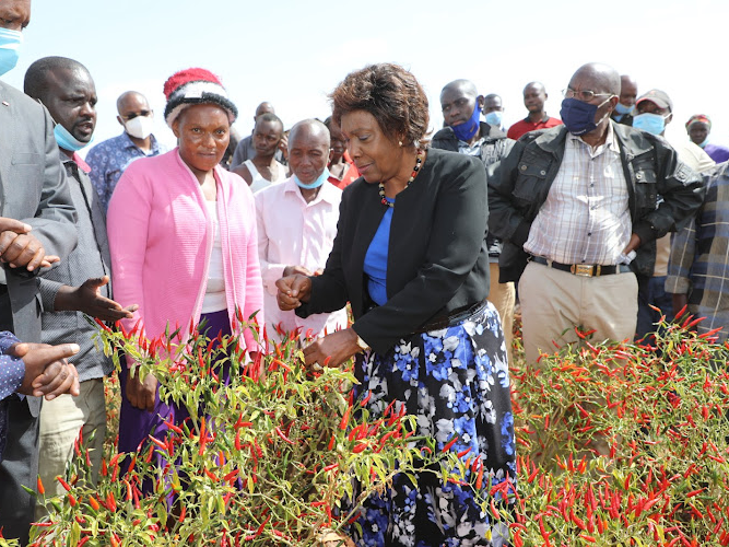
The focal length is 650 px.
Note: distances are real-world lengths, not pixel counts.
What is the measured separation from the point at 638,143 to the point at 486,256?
2.07 metres

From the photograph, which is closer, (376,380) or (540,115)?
(376,380)

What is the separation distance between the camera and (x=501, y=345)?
279cm

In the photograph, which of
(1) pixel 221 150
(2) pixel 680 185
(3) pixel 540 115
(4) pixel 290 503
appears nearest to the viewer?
(4) pixel 290 503

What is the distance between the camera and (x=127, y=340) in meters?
2.05

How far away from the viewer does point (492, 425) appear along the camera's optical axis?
2.65m

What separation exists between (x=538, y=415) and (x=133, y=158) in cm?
436

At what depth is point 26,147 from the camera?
2.48 metres

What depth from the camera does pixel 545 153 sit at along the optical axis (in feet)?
14.1

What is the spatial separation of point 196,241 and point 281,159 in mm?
7093

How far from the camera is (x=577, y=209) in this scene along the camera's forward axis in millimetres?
4124

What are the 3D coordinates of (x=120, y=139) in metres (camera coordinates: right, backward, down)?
(-2.29, -6.11, -1.26)

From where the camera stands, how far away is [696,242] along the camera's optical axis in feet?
14.4

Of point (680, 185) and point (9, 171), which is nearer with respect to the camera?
point (9, 171)

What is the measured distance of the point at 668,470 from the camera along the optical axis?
8.50 ft

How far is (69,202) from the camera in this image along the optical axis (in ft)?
8.91

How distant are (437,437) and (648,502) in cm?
93

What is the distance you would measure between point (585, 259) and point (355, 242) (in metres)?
1.99

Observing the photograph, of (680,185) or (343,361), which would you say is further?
(680,185)

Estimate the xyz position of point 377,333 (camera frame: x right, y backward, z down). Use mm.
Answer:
(50, -2502, 228)

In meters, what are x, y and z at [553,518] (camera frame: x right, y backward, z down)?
(0.56, -1.93, 0.72)

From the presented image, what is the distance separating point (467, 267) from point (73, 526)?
5.25ft

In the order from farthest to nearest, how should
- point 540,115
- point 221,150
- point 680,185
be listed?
1. point 540,115
2. point 680,185
3. point 221,150
